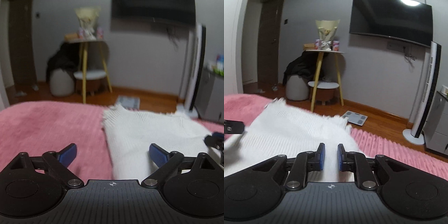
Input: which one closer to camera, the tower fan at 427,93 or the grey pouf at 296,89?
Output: The tower fan
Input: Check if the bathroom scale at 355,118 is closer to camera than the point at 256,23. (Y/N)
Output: Y
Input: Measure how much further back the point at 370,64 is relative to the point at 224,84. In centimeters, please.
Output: 53 cm
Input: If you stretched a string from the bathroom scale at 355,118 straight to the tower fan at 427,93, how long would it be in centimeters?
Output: 83 cm
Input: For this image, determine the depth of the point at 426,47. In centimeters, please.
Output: 99 cm
